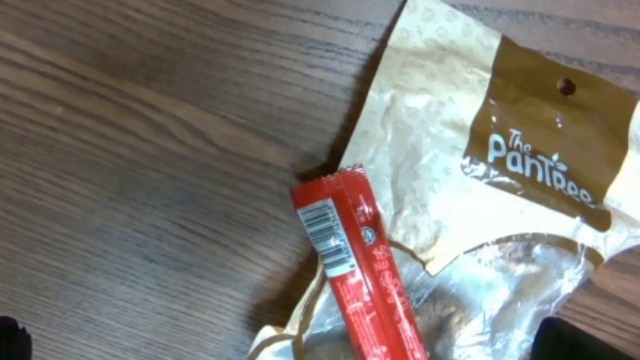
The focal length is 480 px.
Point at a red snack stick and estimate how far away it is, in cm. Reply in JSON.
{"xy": [335, 202], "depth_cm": 20.1}
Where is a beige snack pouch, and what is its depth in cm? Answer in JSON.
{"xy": [529, 169], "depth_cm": 19.3}
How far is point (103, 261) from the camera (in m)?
0.232
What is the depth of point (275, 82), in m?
0.207
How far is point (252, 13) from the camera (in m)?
0.199
